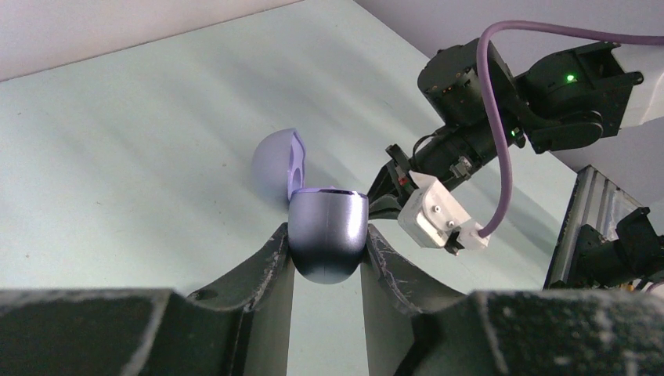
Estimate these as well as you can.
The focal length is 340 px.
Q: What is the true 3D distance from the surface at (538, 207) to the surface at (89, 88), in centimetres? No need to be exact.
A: 75 cm
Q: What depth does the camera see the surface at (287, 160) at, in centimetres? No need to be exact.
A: 11 cm
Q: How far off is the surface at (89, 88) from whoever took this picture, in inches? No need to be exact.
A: 17 in
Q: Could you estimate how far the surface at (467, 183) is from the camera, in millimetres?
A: 593 mm
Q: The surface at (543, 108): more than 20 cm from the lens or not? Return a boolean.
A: true
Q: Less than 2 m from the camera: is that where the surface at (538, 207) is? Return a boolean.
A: true
